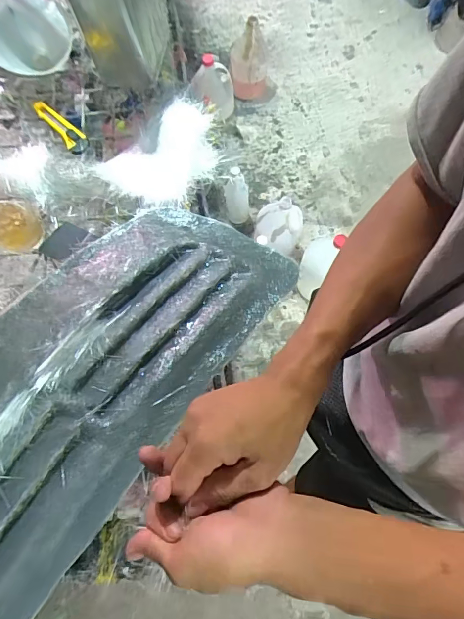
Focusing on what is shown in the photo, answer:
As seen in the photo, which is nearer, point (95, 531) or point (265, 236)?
point (95, 531)

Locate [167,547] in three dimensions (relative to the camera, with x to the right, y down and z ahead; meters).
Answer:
(-0.046, 0.169, 0.281)

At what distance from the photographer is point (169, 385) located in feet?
1.634

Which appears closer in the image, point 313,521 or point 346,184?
point 313,521

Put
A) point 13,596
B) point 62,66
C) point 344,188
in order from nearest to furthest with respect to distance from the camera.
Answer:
point 13,596 < point 62,66 < point 344,188

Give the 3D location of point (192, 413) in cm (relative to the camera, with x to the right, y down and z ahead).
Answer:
(-3.1, 8.1, 30.7)

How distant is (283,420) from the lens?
0.294m

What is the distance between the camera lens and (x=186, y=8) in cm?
165.4

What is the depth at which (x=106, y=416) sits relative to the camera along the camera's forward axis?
18.67 inches

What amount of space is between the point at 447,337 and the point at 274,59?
171.3 centimetres

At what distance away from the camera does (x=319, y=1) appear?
173.8 cm

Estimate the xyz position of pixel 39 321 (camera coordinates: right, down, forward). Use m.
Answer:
(-0.249, 0.015, 0.512)

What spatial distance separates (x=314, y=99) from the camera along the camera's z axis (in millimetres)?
1613

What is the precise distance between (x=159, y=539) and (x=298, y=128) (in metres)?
1.594

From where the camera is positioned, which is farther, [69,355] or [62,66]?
[62,66]

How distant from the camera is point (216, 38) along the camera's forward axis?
167.7 centimetres

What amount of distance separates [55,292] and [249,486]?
388 millimetres

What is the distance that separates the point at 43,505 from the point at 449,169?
20.31 inches

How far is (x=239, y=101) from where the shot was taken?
1.574 metres

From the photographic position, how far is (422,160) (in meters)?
0.314

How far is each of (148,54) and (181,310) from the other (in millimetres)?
466

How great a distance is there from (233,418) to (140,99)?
650 millimetres

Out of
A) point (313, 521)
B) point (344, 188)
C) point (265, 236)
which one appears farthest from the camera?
point (344, 188)
